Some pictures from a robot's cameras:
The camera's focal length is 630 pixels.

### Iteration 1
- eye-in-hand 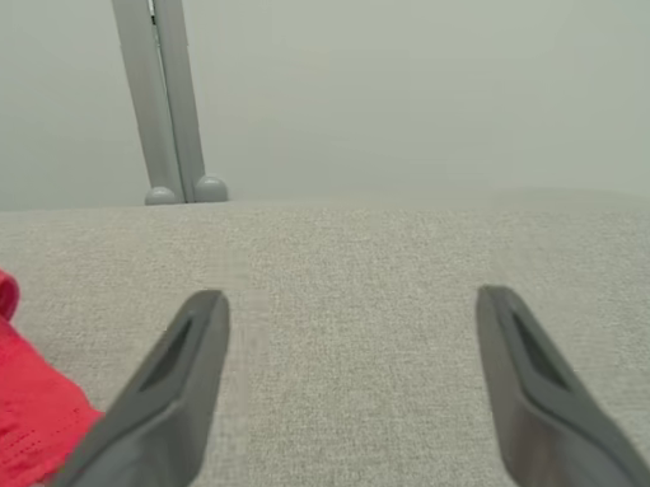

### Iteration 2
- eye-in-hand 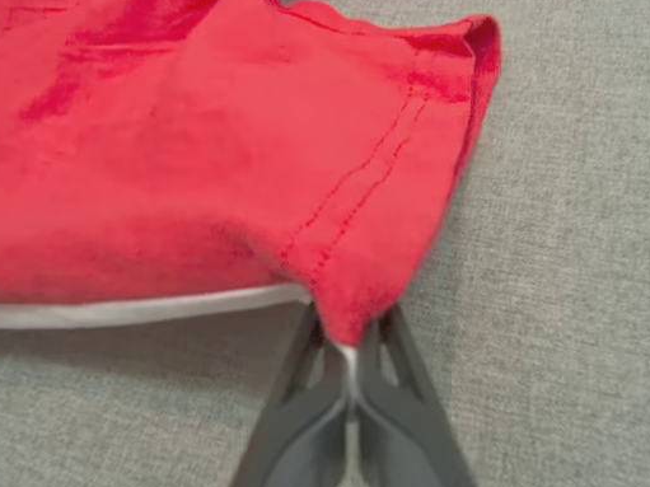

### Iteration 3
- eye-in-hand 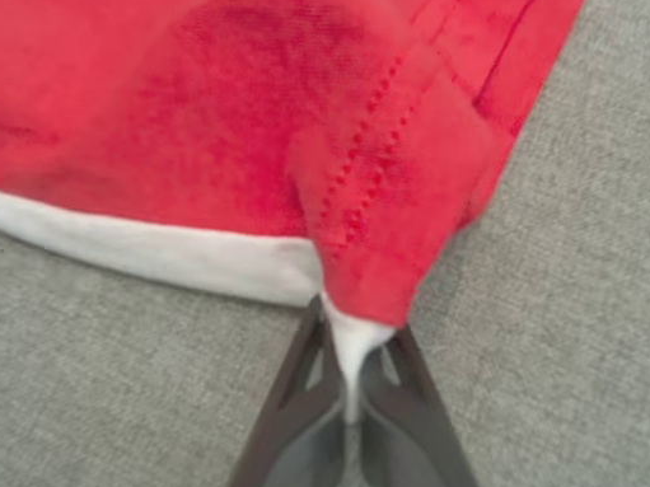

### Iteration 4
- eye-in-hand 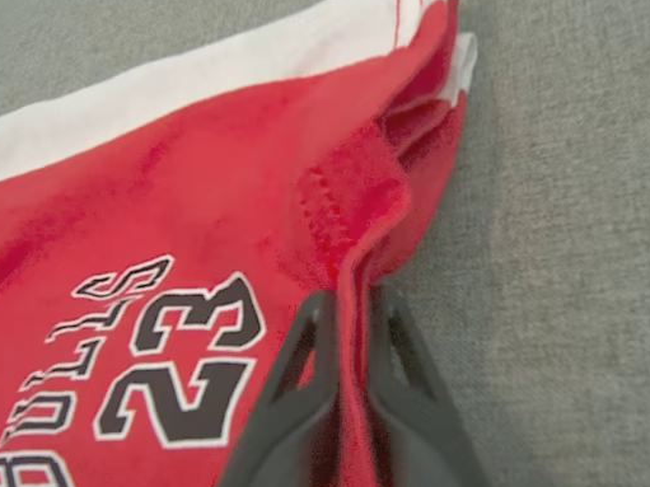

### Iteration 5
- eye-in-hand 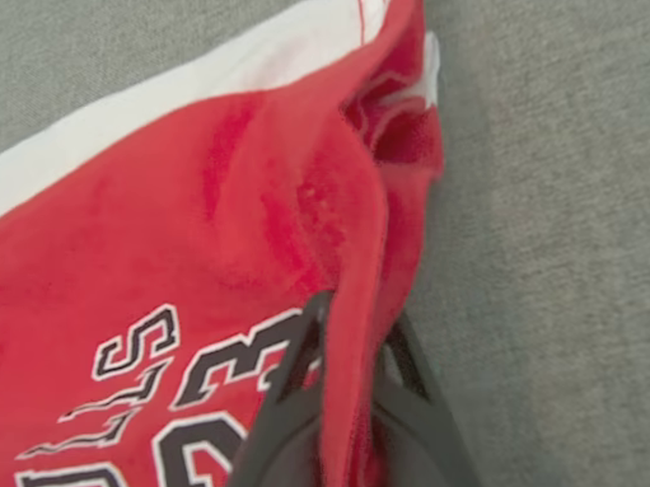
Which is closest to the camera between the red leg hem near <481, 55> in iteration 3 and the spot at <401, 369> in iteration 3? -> Pretty sure it's the spot at <401, 369> in iteration 3.
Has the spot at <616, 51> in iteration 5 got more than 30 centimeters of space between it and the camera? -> no
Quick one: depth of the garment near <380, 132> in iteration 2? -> I'd estimate 14.6 centimeters.
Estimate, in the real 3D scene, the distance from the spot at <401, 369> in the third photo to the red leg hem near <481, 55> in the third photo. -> My estimate is 6.8 centimeters.
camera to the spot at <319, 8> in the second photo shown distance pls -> About 21.2 centimeters.
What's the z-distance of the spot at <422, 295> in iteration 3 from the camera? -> About 10.3 centimeters.
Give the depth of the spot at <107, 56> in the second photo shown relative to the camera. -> Maybe 20.6 centimeters.
